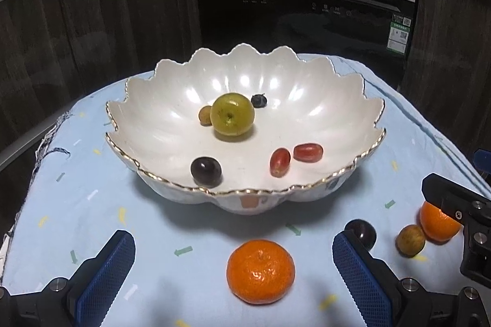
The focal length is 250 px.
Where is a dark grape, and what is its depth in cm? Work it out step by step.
Location: (205, 170)
Opposite edges: (190, 172), (221, 172)
Apparent size = 221 - 190 = 31 px
Real size ≈ 2.7 cm
Depth = focal length × real size / apparent size = 250 × 2.7 / 31 = 21.8 cm
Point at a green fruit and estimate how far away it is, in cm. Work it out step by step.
Location: (232, 114)
Opposite edges: (228, 93), (236, 137)
Apparent size = √((236 - 228)² + (137 - 93)²) = 45 px
Real size ≈ 4.7 cm
Depth = focal length × real size / apparent size = 250 × 4.7 / 45 = 26.1 cm
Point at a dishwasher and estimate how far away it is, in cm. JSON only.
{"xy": [307, 12], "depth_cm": 48.1}
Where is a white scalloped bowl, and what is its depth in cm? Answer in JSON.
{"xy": [370, 113], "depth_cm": 21.9}
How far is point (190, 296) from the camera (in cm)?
15.7
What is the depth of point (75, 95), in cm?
50.0
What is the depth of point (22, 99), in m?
0.39
